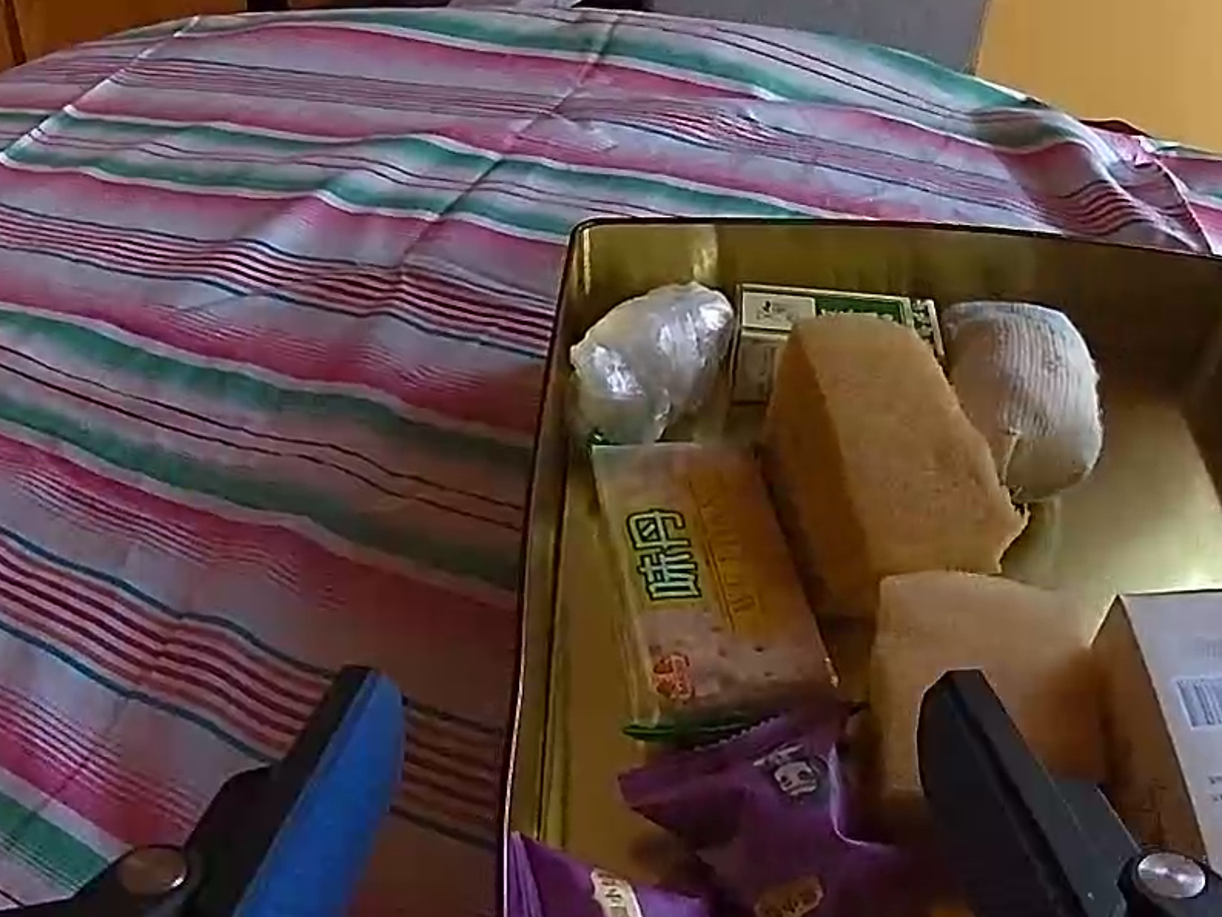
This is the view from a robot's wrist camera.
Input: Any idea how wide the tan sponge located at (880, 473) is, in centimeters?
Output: It's about 5.9cm across.
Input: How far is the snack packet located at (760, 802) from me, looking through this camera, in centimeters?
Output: Estimated at 18.4cm.
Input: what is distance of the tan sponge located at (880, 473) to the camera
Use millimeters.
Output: 243mm.
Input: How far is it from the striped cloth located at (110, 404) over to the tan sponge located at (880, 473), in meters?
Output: Around 0.277m.
